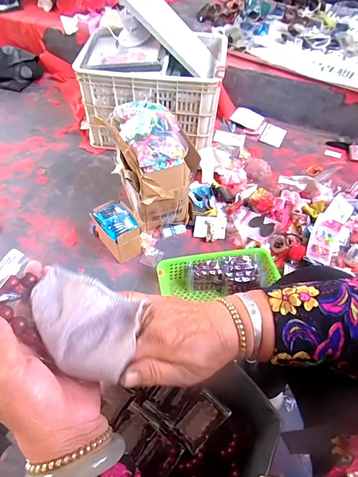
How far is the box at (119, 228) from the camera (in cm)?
95.9
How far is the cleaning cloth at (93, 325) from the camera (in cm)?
25.3
